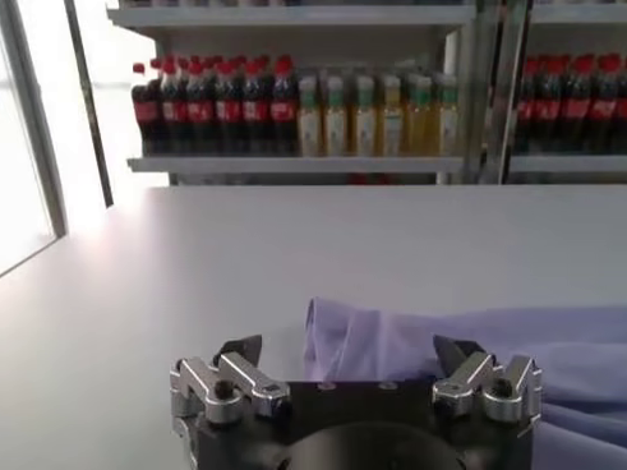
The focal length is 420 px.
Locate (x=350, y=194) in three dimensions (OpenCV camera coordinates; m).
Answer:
(0.051, -0.055, 0.581)

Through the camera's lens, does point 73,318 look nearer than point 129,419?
No

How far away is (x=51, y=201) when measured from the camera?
182.8 cm

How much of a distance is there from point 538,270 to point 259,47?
1208 mm

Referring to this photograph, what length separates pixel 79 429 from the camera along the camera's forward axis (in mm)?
219

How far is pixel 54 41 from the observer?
161.3cm

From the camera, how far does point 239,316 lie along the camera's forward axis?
0.313 meters

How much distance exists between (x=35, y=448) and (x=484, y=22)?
1.109 meters

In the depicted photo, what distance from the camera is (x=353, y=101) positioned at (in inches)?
42.95

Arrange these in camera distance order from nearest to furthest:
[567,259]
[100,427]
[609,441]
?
1. [609,441]
2. [100,427]
3. [567,259]

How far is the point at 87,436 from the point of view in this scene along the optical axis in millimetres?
214

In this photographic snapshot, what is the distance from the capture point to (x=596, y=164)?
1.083 m

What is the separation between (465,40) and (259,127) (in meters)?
0.644

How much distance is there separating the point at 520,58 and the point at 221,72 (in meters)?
0.707

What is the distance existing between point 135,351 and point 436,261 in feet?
0.860

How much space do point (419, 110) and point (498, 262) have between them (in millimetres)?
771

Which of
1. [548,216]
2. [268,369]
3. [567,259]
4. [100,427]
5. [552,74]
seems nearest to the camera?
[100,427]

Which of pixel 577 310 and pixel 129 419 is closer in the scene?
pixel 129 419

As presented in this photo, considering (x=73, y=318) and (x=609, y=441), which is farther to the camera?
(x=73, y=318)

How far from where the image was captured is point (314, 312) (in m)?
0.294

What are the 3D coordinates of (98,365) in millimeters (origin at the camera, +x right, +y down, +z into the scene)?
(-135, 82, 265)

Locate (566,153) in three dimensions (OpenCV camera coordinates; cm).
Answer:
(66.6, -21.3, 109.0)

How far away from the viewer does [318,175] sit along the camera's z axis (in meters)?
1.323
